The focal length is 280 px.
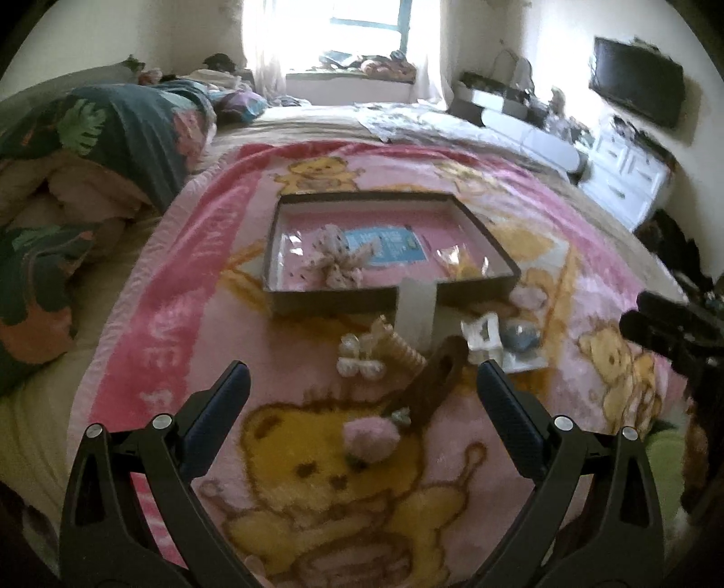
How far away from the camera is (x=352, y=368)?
22.8cm

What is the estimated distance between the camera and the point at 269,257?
0.311m

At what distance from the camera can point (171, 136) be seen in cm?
36.5

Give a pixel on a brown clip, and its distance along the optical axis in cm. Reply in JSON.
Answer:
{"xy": [434, 377], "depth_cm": 21.7}

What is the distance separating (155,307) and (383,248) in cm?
31.1

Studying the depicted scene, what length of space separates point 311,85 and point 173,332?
280.1 centimetres

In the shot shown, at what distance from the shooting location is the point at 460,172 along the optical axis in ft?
2.150

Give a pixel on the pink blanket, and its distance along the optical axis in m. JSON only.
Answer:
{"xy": [150, 343], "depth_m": 0.237}

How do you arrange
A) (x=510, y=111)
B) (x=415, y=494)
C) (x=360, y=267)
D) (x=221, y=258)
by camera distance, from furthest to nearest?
(x=510, y=111), (x=221, y=258), (x=360, y=267), (x=415, y=494)

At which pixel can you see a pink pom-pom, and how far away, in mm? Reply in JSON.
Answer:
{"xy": [371, 436], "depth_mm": 171}

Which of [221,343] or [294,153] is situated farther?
[294,153]

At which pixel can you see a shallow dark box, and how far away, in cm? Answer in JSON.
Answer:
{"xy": [335, 301], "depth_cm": 27.5}

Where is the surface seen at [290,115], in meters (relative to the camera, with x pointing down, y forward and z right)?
(-0.870, 1.175, -0.354)

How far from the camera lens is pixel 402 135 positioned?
825 millimetres

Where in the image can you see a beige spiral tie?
(404, 350)

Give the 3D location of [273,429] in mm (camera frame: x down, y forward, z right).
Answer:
(110, 192, -69)

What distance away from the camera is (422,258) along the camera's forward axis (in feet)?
1.201

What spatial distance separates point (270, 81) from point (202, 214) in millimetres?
2364

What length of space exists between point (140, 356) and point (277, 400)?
16.9cm

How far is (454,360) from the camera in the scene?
0.231 meters

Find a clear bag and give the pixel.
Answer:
[463, 265]

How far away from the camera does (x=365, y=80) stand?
7.270 ft

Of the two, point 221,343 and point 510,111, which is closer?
point 221,343
